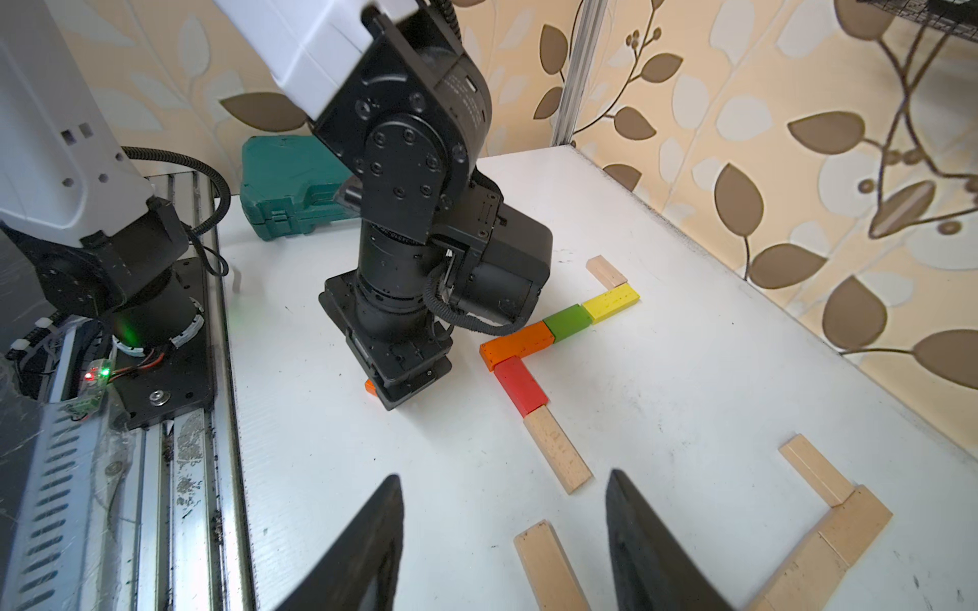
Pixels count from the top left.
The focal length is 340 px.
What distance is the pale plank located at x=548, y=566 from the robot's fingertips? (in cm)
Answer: 23.0 centimeters
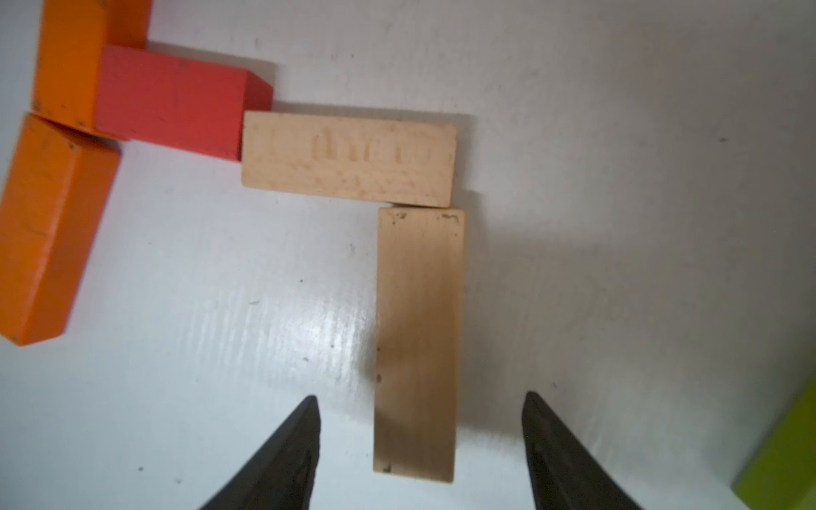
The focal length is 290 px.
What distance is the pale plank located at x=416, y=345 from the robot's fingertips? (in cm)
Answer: 2.2 centimeters
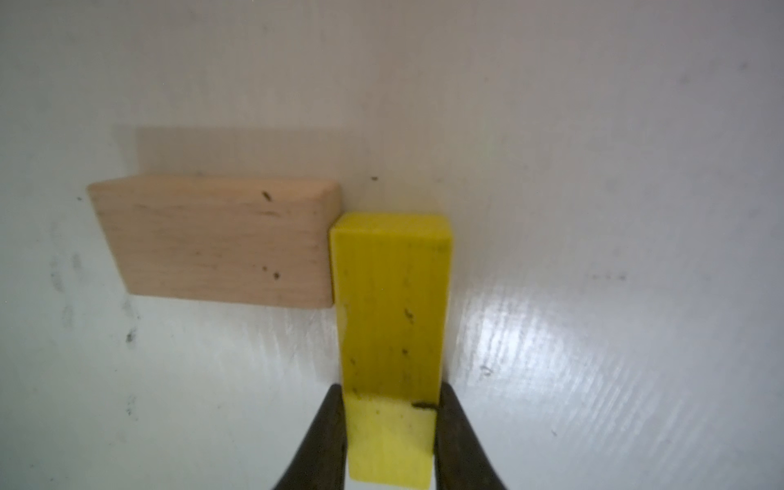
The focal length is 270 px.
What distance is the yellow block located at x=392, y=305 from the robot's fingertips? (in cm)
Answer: 4.7 centimeters
